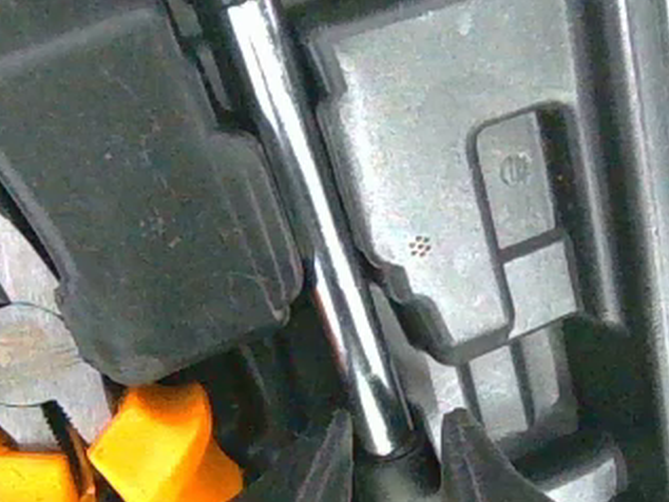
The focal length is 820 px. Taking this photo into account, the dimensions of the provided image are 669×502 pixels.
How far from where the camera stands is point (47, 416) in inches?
4.87

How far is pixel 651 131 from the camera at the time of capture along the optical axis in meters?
0.12

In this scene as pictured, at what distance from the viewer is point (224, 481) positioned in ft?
0.44

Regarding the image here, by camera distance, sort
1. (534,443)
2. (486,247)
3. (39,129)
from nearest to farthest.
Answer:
(39,129)
(486,247)
(534,443)

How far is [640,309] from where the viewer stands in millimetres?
134

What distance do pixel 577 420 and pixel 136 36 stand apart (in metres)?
0.11

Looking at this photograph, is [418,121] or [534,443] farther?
[534,443]

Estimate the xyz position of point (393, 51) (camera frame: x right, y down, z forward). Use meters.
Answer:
(0.009, -0.028, 0.118)

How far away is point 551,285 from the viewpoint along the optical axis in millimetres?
137

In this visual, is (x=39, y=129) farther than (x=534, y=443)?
No

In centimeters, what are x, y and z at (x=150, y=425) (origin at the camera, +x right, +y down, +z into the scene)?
(-2.7, 2.6, 12.4)

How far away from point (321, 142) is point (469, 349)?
4.1cm

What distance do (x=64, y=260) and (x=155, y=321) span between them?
0.01 meters

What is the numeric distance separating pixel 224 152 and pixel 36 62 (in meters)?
0.03

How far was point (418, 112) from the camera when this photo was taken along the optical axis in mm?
120

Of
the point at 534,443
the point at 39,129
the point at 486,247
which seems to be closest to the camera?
the point at 39,129

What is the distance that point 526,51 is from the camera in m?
0.12

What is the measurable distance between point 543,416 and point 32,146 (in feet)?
0.34

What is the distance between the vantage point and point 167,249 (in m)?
0.12

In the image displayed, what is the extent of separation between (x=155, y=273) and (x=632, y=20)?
0.08m

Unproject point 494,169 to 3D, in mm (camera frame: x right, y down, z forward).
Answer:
(26, -13, 131)

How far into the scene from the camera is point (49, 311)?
11.8 cm
